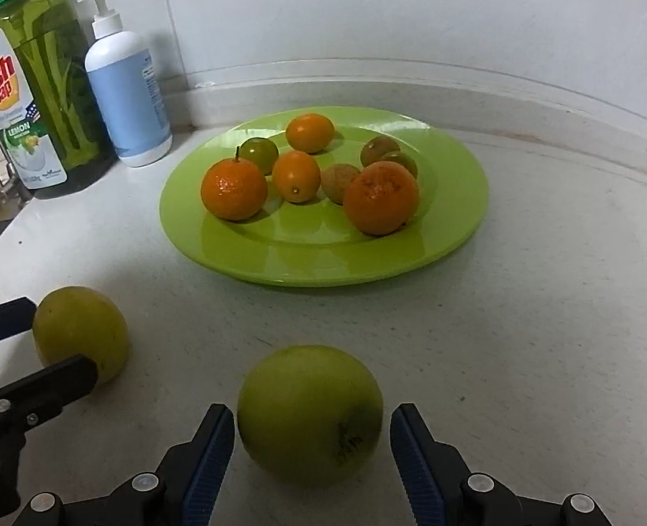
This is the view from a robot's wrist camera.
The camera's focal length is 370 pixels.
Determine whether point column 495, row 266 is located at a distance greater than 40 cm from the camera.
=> no
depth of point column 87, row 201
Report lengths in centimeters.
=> about 28.7 cm
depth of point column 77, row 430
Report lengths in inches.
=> about 5.3 in
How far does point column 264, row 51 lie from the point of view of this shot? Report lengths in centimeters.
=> about 31.6 cm
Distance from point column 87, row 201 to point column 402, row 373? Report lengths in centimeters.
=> about 30.6 cm
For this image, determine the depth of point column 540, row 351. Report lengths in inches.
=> about 6.1 in
